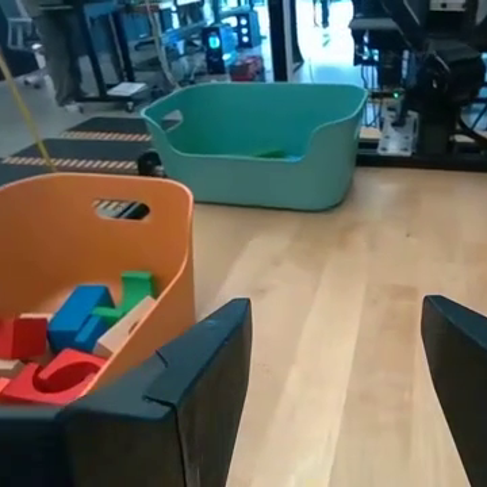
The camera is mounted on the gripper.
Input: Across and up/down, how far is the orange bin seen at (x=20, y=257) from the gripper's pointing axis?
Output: left 26.1 cm and down 8.7 cm
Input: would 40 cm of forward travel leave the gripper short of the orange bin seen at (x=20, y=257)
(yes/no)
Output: no
